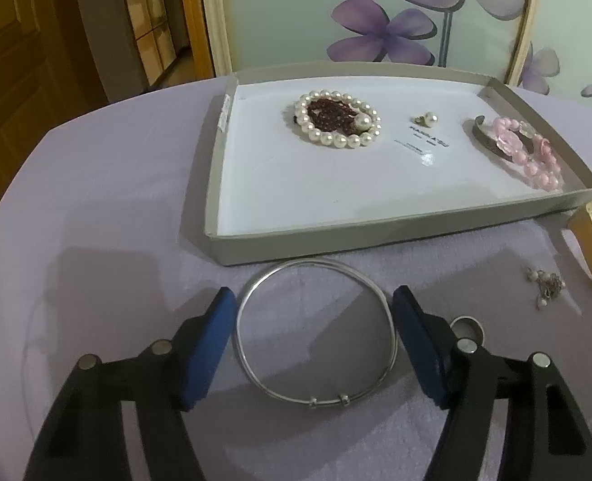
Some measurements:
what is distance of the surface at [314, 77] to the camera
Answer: 23.5 cm.
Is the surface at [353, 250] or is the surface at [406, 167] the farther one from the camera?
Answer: The surface at [406, 167].
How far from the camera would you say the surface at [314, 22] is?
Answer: 47.3 cm.
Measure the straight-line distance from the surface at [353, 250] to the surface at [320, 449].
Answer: 9.7 cm.
